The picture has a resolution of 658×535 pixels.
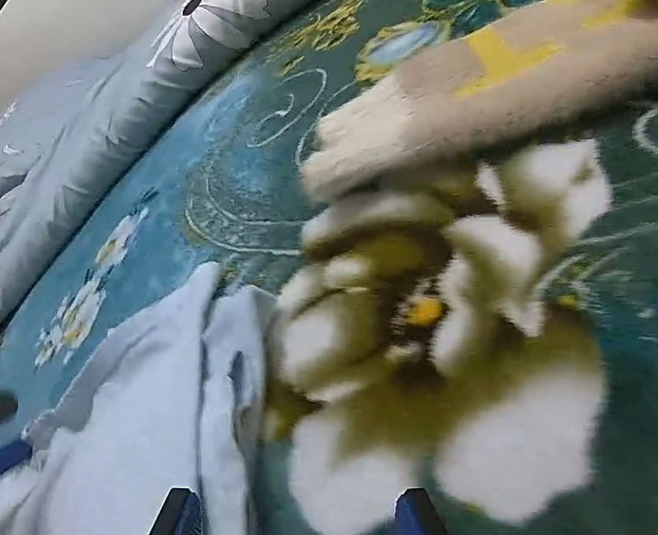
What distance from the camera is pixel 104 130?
1.820 ft

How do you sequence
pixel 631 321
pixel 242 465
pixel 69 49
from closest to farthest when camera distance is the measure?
1. pixel 631 321
2. pixel 242 465
3. pixel 69 49

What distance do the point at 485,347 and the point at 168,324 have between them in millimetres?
170

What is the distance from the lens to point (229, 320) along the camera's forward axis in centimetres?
21.8

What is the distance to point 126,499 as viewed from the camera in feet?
0.64

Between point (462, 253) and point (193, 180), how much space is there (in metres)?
0.28

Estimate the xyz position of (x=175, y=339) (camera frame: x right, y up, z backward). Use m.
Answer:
(-0.077, -0.035, -0.234)

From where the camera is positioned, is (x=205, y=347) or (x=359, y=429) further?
(x=205, y=347)

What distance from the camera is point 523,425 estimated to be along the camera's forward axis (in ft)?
0.39

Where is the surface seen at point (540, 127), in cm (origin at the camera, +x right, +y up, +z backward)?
(8.0, 5.7, -17.0)

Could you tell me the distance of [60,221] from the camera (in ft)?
1.95

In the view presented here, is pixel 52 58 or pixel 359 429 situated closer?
pixel 359 429

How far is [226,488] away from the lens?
163mm

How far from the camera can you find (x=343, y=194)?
0.23m

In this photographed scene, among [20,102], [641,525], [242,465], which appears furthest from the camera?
[20,102]

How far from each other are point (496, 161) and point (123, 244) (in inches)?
14.21

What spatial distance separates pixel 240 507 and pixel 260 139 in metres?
0.26

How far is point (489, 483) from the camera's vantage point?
11.4 centimetres

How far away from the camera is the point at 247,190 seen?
12.16 inches

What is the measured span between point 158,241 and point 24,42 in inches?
66.41

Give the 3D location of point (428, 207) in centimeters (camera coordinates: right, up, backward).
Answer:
(3.9, 2.5, -19.0)

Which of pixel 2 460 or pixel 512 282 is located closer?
pixel 512 282

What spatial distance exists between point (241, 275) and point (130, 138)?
0.39 m
